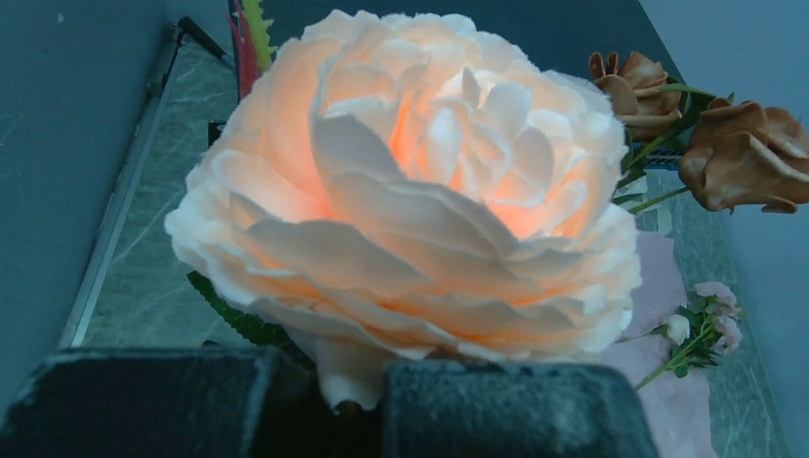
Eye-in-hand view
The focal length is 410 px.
Because of the bloom at column 745, row 157, which side of the frame is the safe lane, left or right?
Left.
After a horizontal flip of the image, would the bloom at column 745, row 157 sit on the right side of the cream rose at column 397, row 218?
No.
